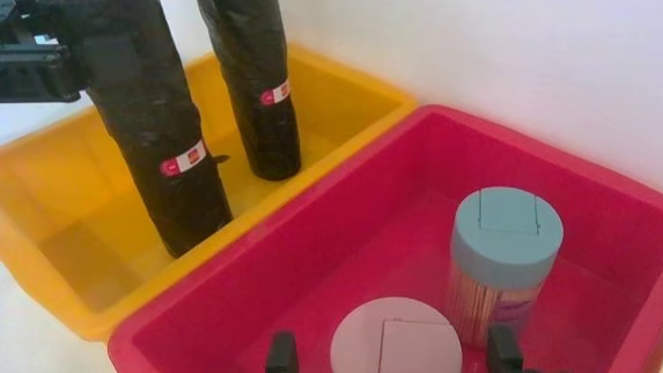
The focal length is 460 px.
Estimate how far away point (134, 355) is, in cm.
18.4
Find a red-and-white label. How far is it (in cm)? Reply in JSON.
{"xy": [178, 165], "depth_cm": 24.2}
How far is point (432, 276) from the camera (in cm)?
28.6
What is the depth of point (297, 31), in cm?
36.6
